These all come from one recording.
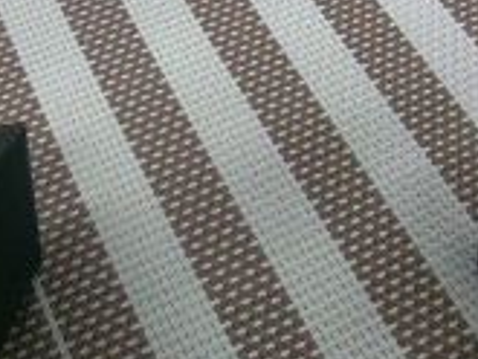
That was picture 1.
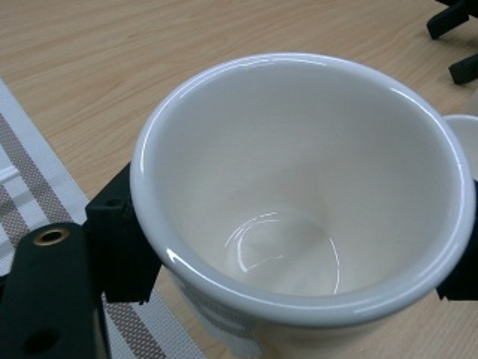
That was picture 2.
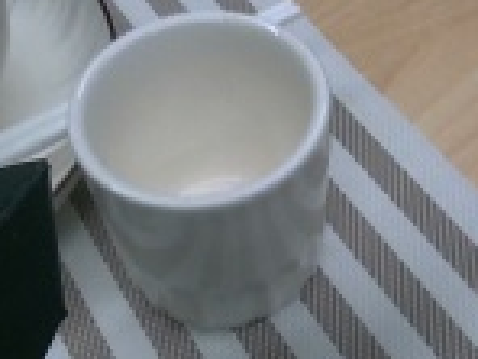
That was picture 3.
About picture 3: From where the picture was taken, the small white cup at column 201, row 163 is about 22 cm away.
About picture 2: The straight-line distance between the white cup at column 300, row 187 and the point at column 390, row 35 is 34 cm.
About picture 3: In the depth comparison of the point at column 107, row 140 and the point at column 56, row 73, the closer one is the point at column 107, row 140.
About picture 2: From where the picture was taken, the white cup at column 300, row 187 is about 12 cm away.
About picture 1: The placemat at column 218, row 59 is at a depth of 12 cm.
